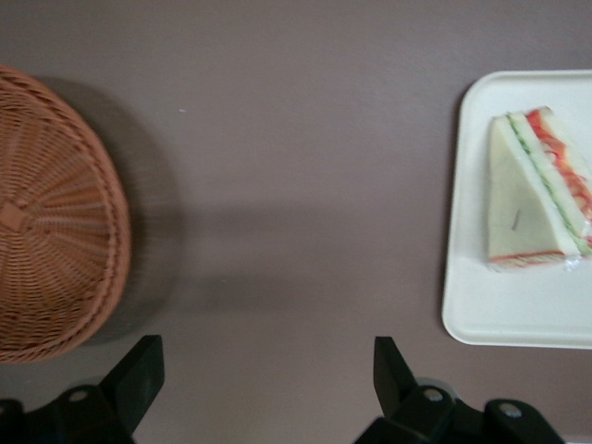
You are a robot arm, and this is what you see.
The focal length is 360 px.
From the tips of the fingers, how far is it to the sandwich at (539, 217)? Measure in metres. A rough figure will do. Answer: 0.23
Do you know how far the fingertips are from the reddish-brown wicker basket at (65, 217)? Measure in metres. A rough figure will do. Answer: 0.32
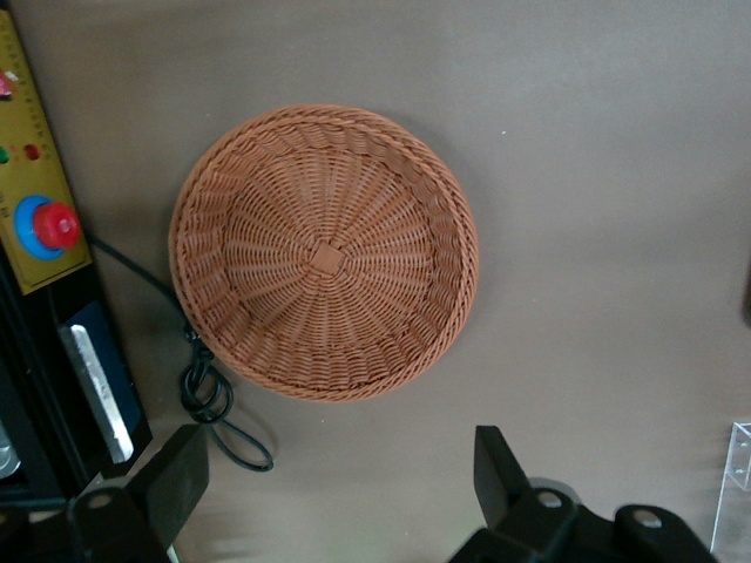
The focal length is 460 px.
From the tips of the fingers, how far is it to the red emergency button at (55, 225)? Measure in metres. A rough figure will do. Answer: 0.39
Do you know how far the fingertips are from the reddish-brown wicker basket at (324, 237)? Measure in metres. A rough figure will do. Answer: 0.32
